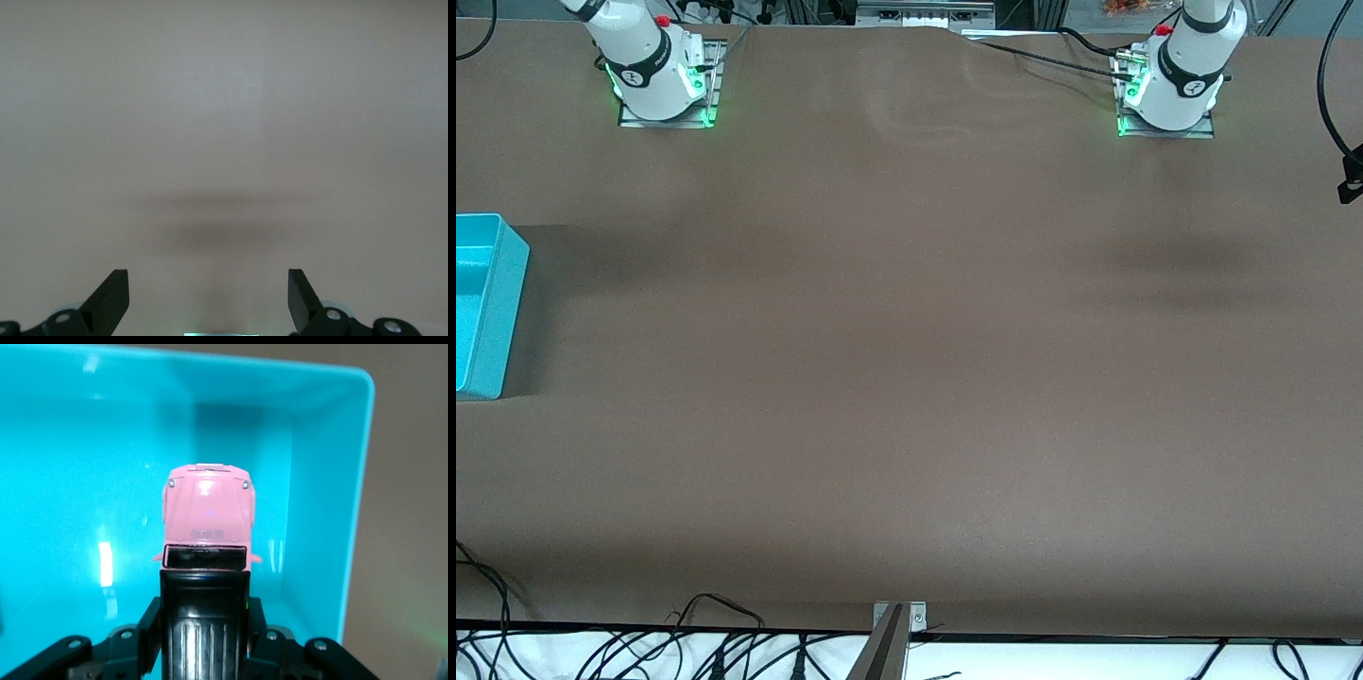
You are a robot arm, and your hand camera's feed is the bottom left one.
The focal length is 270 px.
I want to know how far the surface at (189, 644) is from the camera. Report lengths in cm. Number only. 13.6
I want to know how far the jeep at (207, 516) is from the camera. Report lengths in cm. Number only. 14.9
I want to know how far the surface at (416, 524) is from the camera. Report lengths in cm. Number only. 34.5
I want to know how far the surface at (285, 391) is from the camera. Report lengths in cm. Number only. 23.2
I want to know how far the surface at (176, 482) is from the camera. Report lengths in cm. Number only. 15.1
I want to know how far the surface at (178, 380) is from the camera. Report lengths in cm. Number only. 21.2
